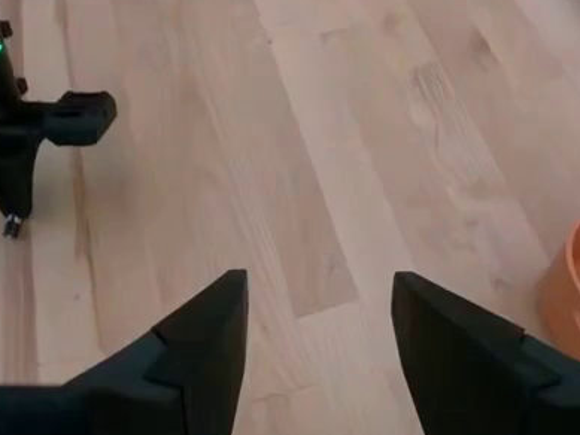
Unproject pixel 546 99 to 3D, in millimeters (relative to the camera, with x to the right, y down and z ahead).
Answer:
(216, -100, 406)

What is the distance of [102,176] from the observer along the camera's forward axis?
0.401 metres

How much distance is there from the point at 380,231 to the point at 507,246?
92 millimetres

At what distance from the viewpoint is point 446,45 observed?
17.13 inches

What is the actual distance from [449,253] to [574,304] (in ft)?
0.318

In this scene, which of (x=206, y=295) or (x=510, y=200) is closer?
(x=206, y=295)

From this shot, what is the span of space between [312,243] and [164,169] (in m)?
0.140

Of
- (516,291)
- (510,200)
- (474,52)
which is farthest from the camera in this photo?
(474,52)

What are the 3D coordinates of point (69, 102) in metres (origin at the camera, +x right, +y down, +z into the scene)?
(-0.158, -0.082, 0.336)

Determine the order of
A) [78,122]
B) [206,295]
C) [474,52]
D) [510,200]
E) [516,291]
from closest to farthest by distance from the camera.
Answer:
[206,295], [78,122], [516,291], [510,200], [474,52]

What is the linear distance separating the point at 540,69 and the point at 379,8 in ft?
0.511

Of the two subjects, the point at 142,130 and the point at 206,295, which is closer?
the point at 206,295

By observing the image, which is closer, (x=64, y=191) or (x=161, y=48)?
(x=64, y=191)

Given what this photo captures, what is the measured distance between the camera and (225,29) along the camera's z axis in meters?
0.459

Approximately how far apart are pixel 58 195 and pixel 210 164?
0.130m

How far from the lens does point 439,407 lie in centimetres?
8.4

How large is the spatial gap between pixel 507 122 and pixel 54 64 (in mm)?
417

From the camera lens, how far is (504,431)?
0.214 ft

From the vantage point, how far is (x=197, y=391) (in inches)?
2.45

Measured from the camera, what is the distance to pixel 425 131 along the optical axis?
400 millimetres

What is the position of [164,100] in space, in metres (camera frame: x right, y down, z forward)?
(-0.113, -0.106, 0.429)

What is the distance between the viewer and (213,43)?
1.484ft

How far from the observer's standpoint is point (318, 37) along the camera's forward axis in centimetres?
44.7
